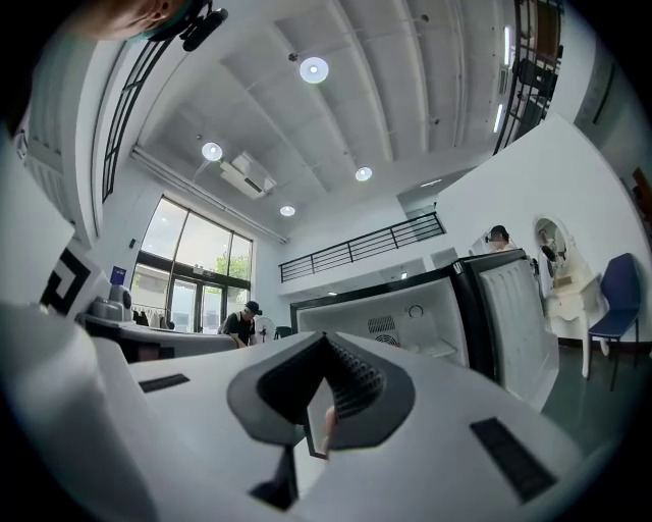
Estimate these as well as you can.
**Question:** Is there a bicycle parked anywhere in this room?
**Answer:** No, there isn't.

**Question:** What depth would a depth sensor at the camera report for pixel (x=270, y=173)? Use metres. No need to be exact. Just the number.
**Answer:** 4.4

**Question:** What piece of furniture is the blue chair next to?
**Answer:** A white dressing table with a mirror

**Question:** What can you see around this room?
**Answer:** There are tall windows, round ceiling lights, black railings, a blue chair, a white dressing table with a mirror, a large open white appliance and a few people.

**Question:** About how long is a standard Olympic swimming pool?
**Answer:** 50 metres

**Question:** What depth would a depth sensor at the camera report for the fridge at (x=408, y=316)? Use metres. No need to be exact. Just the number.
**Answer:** 0.5

